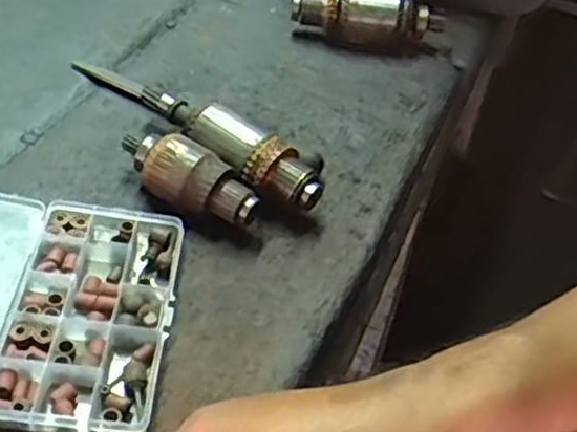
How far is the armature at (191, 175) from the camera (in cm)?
56.2
